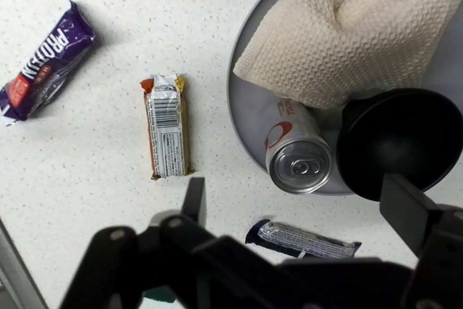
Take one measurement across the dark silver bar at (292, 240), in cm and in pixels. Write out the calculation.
Real size ~ 14.8 cm
Opposite edges: (250, 230), (353, 256)
Size in the image = sqrt((353 - 250)**2 + (256 - 230)**2) = 106 px
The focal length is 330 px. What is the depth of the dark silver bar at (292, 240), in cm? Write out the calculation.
Depth = focal length * real size / size in the image = 330 * 14.8 / 106 = 46.1 cm
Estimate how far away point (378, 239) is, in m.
0.445
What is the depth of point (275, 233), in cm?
42.9
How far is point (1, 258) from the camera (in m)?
0.450
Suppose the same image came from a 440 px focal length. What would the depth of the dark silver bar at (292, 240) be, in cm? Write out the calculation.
Depth = focal length * real size / size in the image = 440 * 14.8 / 106 = 61.4 cm
